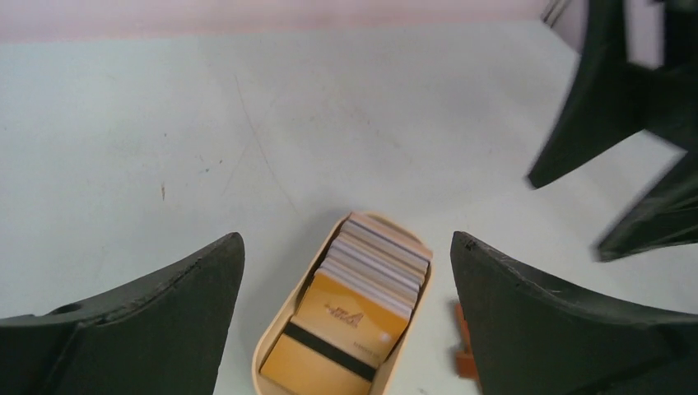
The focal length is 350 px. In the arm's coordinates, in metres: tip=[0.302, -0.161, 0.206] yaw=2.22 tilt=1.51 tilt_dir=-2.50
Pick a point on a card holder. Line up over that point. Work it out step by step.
Card holder: at (275, 336)
Where the gripper would land: (307, 347)
Offset right in the picture: about -0.027 m
Offset up in the picture: about 0.007 m
Picture right, in the arm's axes = (cos(yaw), sin(yaw)) = (cos(2.22), sin(2.22)) = (-0.605, 0.797)
Picture up, in the arm's axes = (-sin(yaw), cos(yaw)) = (-0.797, -0.605)
Move = offset right * picture right + offset up * picture up = -0.027 * (-0.605, 0.797) + 0.007 * (-0.797, -0.605) = (0.011, -0.026) m
New position = tip + move = (0.302, -0.161) + (0.011, -0.026) = (0.313, -0.187) m
Distance to move = sqrt(0.011^2 + (-0.026)^2) = 0.028 m
Lined up already (within 0.02 m)? 0.028 >= 0.02, so no
